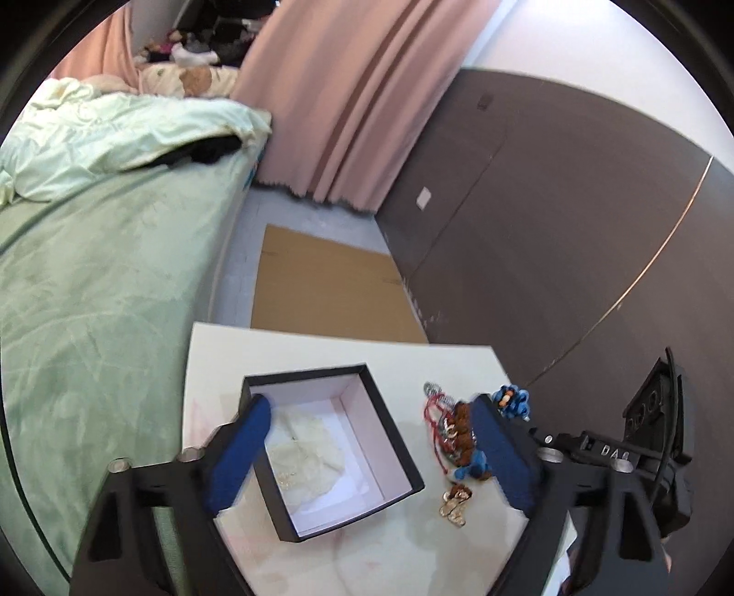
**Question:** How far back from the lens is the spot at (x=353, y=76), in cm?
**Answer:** 100 cm.

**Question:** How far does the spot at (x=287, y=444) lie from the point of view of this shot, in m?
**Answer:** 0.21 m.

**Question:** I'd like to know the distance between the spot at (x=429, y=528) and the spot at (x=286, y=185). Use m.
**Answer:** 1.82 m.

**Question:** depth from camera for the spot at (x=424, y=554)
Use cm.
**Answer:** 18 cm.

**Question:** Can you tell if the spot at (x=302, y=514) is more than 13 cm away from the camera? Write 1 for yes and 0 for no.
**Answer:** 1

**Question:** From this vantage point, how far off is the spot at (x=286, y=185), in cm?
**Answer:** 159 cm.

